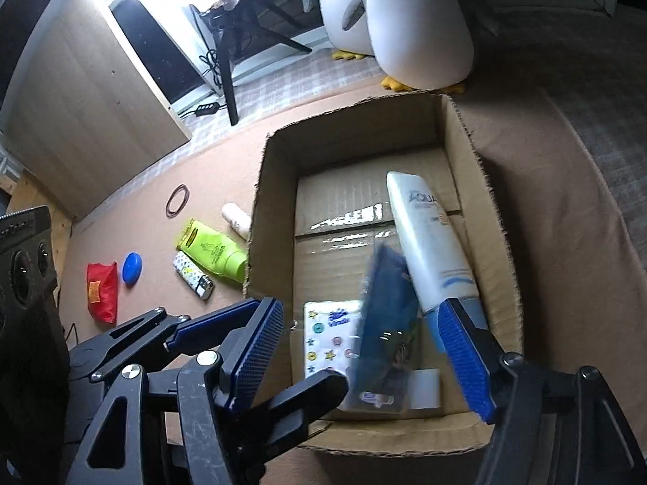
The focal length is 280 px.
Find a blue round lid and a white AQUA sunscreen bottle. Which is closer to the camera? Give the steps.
Blue round lid: pixel (132, 267), depth ≈ 33.3 cm
White AQUA sunscreen bottle: pixel (440, 271), depth ≈ 19.1 cm
Comparison: 19.1 < 33.3
Closer to the camera: white AQUA sunscreen bottle
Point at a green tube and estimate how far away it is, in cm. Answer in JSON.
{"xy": [211, 249], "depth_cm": 29.0}
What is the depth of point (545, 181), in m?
0.223
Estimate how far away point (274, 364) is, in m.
0.197
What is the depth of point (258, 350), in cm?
8.9
